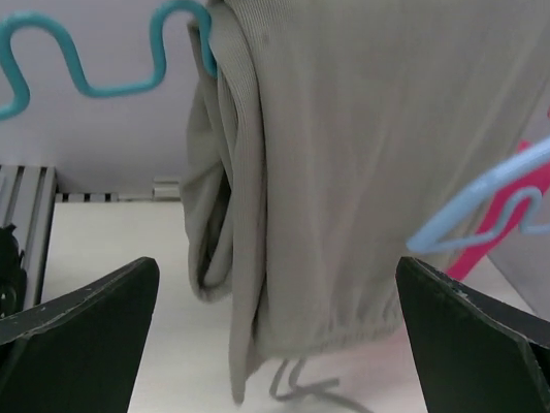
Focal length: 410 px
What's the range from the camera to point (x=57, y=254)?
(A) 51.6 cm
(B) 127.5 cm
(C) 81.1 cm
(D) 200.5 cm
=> (A)
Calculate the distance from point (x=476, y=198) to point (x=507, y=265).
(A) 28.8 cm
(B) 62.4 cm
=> (B)
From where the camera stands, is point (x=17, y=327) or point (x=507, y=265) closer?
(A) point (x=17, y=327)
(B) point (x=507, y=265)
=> (A)
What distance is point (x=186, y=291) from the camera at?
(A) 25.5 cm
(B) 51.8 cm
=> (B)
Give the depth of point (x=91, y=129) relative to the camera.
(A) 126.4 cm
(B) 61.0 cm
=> (B)
